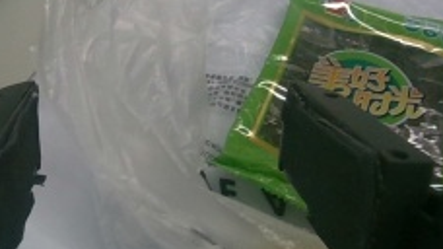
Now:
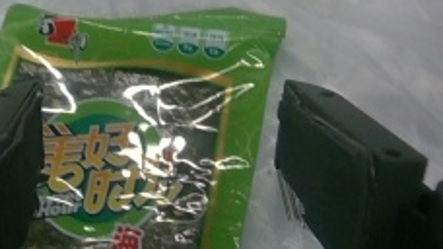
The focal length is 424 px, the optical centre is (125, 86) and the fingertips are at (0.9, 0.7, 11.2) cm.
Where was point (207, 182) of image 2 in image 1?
out of view
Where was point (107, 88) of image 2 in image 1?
[369, 46]
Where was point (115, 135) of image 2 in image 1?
[373, 73]
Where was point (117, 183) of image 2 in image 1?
[376, 100]
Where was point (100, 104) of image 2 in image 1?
[362, 54]
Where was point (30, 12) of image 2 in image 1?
out of view
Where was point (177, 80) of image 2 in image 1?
[421, 51]
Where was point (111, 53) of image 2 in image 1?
[373, 26]
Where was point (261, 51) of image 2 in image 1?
out of view
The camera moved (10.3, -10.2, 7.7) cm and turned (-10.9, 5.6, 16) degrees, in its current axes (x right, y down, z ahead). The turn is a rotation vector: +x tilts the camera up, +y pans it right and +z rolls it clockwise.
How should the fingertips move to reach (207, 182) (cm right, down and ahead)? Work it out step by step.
Same point in image 1: out of view, so can't triangulate
Depth ≈ 14.2 cm
Right of the camera = (x - centre x) · depth / focal length = (207 - 125) · 14.2 / 424 = 2.7 cm
Down from the camera = (y - centre y) · depth / focal length = (182 - 86) · 14.2 / 424 = 3.2 cm
Offset = (right, down, depth) - fingertips = (2.7, 3.2, 14.2) - (0.9, 0.7, 11.2) = (1.8, 2.5, 3.0) cm
Between the fingers? no
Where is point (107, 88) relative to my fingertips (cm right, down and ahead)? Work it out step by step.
Same point in image 1: (369, 46)
Lens distortion: small
With the camera's turn undone = (369, 46) rotated by (10.9, -5.6, -16) degrees = (296, -94)
Parallax in x = 296 - 107 = 189 px
Pixels from centre = 296 - 125 = 171 px
Depth = (focal length · move right - pixels from centre · move ahead) / parallax = (424 · 10.3 - 171 · 7.7) / 189 = (4367.2 - 1316.7) / 189 = 3050.5 / 189 = 16.1 cm
Right of the camera = (x - centre x) · depth / focal length = (107 - 125) · 16.1 / 424 = -0.7 cm
Down from the camera = (y - centre y) · depth / focal length = (88 - 86) · 16.1 / 424 = 0.1 cm
Offset = (right, down, depth) - fingertips = (-0.7, 0.1, 16.1) - (0.9, 0.7, 11.2) = (-1.6, -0.6, 4.9) cm
Between the fingers? no
